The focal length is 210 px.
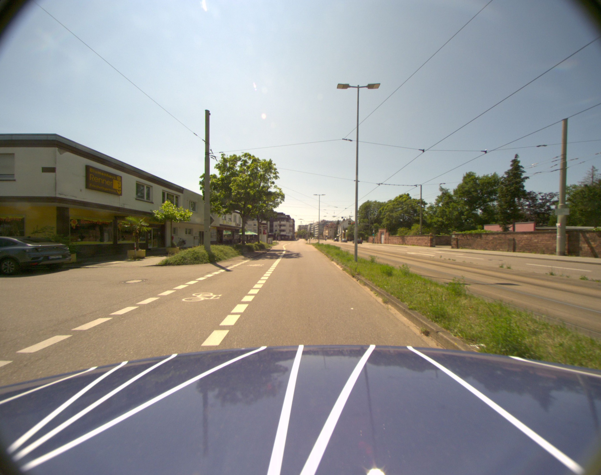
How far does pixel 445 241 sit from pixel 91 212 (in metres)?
49.8

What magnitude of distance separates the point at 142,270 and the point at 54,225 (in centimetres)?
847

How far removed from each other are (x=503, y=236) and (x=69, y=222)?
36477 mm

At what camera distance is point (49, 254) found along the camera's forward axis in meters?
9.19

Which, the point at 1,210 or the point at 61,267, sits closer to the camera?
the point at 61,267

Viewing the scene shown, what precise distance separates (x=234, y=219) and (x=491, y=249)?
3860 cm

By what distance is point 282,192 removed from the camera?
2485 centimetres

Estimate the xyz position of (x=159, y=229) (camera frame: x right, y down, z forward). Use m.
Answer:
(-15.70, -1.16, 23.25)

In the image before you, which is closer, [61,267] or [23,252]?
[23,252]

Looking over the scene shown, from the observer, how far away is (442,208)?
166ft

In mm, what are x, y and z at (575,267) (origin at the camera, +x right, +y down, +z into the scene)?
(15162, 1516, 11684)

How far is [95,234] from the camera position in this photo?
1909cm

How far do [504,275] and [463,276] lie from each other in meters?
2.12

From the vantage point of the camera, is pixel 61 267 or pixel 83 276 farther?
pixel 61 267

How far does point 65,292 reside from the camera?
6.58 metres

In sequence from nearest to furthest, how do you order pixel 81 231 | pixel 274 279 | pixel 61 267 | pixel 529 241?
pixel 274 279 < pixel 61 267 < pixel 529 241 < pixel 81 231

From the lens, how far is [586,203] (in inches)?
1066

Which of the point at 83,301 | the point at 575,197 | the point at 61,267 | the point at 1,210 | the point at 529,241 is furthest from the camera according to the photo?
the point at 575,197

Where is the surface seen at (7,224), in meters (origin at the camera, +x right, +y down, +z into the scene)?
(-20.69, -1.07, 14.85)

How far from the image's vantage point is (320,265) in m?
12.1

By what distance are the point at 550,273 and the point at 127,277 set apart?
60.3 ft

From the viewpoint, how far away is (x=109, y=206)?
14533 mm

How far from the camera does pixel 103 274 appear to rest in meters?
9.50
